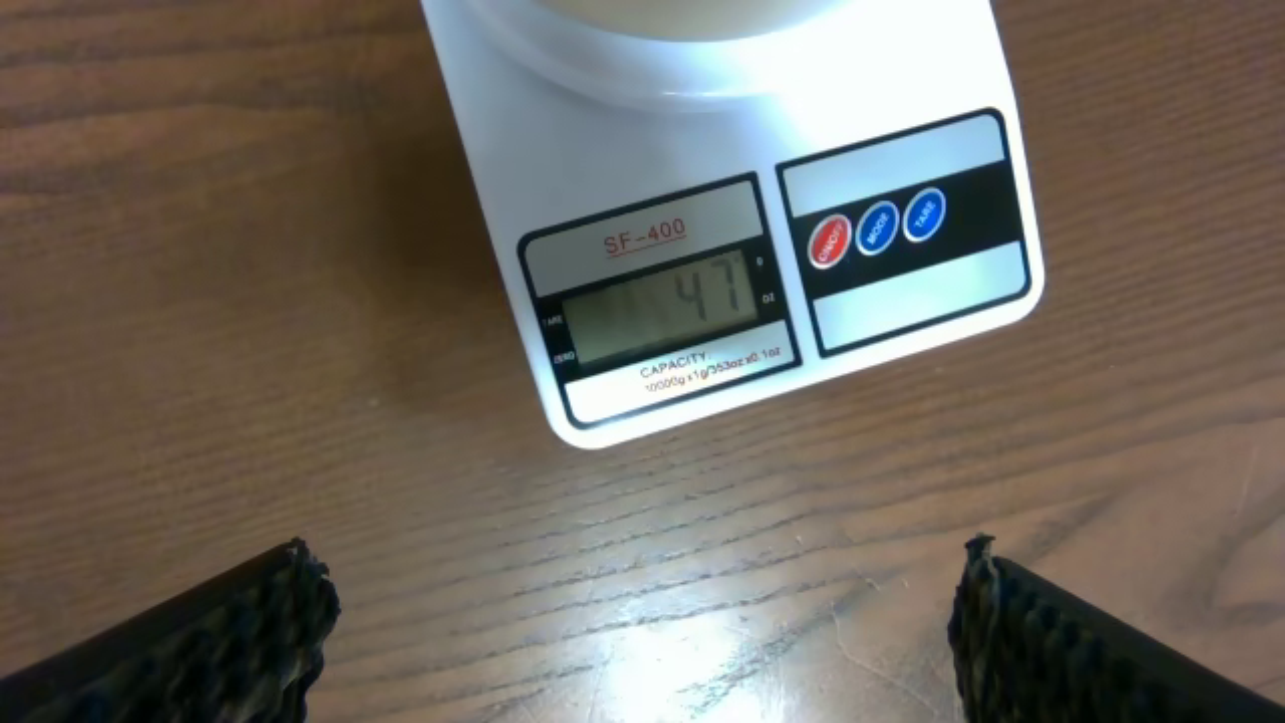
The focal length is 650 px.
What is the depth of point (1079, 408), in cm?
20.7
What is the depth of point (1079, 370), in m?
0.207
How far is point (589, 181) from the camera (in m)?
0.171
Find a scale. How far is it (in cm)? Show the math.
Location: (755, 191)
Edges: (490, 230), (1011, 85)
Size in pixels = sqrt((1011 - 490)**2 + (230 - 85)**2) = 541 px
Real size ~ 14.8 cm
Depth = focal length * real size / size in pixels = 650 * 14.8 / 541 = 17.8 cm
